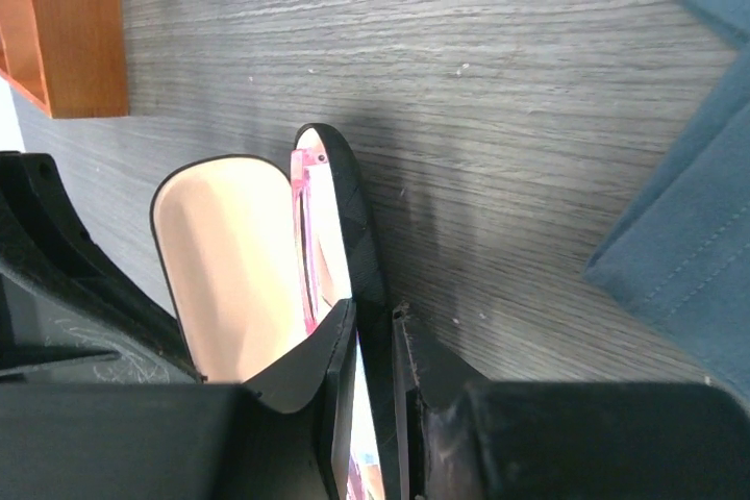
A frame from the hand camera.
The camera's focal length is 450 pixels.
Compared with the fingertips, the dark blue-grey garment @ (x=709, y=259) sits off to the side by 7.9cm to the right.
